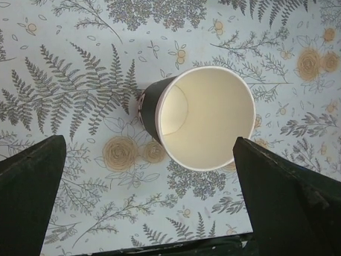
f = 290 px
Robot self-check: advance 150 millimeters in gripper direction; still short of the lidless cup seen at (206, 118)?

No

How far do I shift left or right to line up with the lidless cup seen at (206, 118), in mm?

Just about 58 millimeters right.

